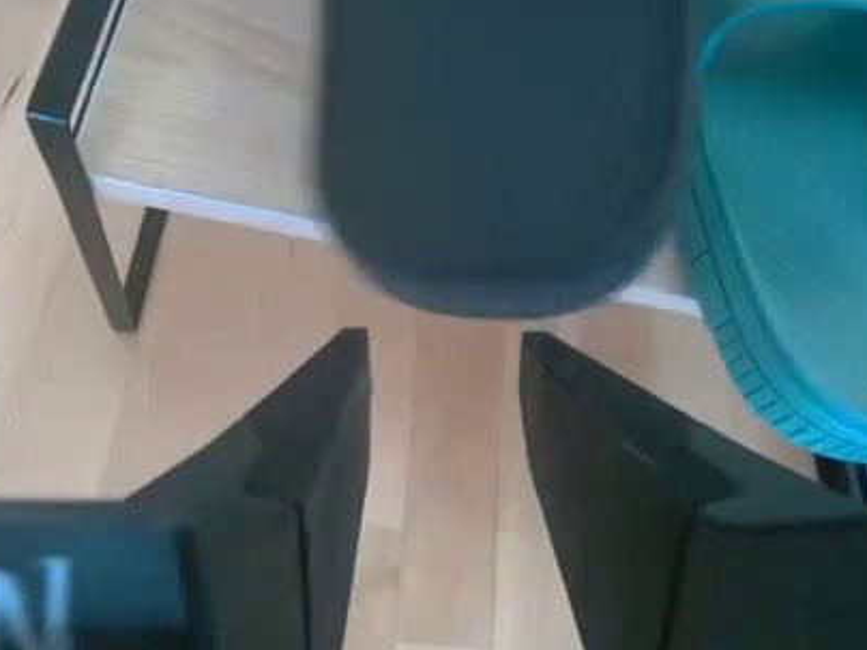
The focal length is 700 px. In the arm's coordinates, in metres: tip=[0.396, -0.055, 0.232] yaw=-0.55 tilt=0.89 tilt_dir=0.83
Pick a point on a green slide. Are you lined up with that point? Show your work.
Green slide: pixel (838, 43)
Spot straight below the gripper: (281, 560)
Offset right in the picture ≈ 0.192 m
Offset up in the picture ≈ 0.177 m
Picture right, in the arm's axes = (cos(yaw), sin(yaw)) = (cos(-0.55), sin(-0.55)) = (0.853, -0.523)
Picture up, in the arm's axes = (-sin(yaw), cos(yaw)) = (0.523, 0.853)
Move = offset right × picture right + offset up × picture up = 0.192 × (0.853, -0.523) + 0.177 × (0.523, 0.853) = (0.256, 0.051) m
Goal = tip + move = (0.396, -0.055) + (0.256, 0.051) = (0.652, -0.004) m
Length of the move = √(0.256² + 0.051²) = 0.261 m
Lined up (within 0.02 m)? 0.261 ≥ 0.02, so no
